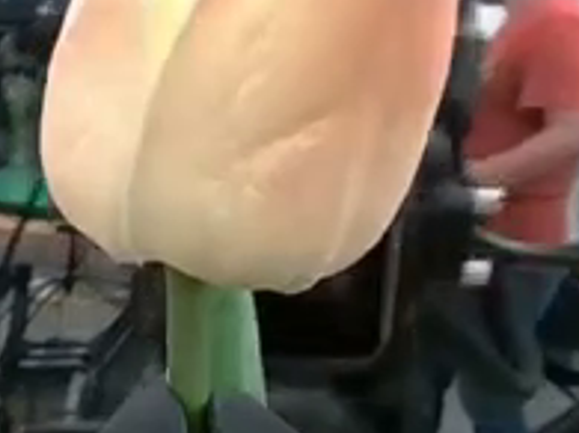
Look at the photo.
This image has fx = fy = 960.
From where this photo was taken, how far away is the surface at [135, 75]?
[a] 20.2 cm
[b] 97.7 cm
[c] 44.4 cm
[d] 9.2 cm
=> d
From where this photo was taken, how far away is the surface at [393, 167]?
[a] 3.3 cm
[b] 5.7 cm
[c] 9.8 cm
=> c
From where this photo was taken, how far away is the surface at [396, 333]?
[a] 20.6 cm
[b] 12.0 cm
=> a
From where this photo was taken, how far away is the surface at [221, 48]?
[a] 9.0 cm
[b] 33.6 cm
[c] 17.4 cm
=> a
